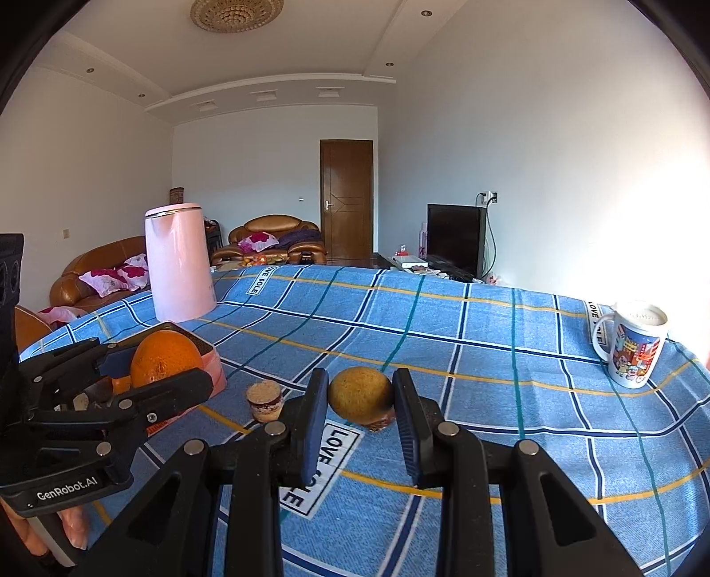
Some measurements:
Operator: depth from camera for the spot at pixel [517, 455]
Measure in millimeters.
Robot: Approx. 62 mm
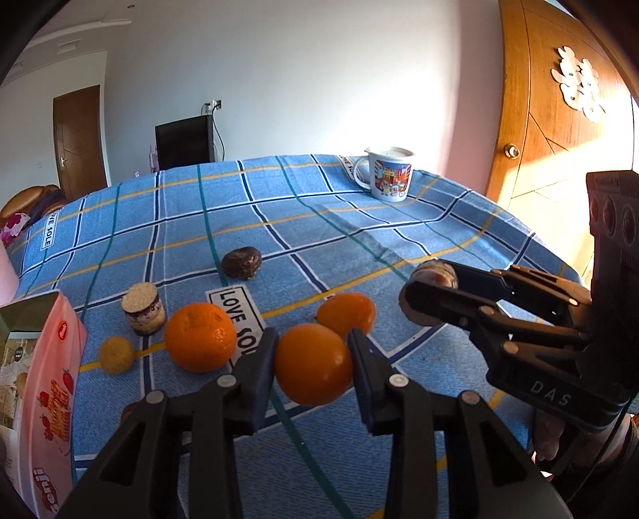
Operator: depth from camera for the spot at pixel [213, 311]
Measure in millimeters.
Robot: Approx. 143 mm
